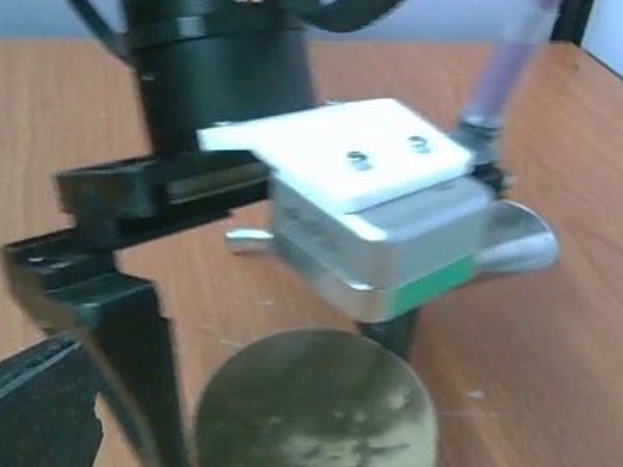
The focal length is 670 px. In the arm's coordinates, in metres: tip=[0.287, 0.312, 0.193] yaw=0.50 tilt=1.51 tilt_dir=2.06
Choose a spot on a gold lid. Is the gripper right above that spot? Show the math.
Gold lid: at (314, 442)
Going straight down, the gripper lands: below the image
Gap right in the image: about -0.014 m
Gap up in the image: about 0.074 m
Image right, in the arm's axes = (cos(yaw), sin(yaw)) = (cos(0.50), sin(0.50)) = (0.878, 0.479)
Image up, in the arm's axes = (-sin(yaw), cos(yaw)) = (-0.479, 0.878)
Move = gap right * image right + gap up * image up = -0.014 * (0.878, 0.479) + 0.074 * (-0.479, 0.878) = (-0.048, 0.058) m
New position = tip + move = (0.287, 0.312) + (-0.048, 0.058) = (0.239, 0.370) m
Length of the move = sqrt((-0.048)^2 + 0.058^2) = 0.075 m
Lined up (within 0.02 m)? 0.075 >= 0.02, so no
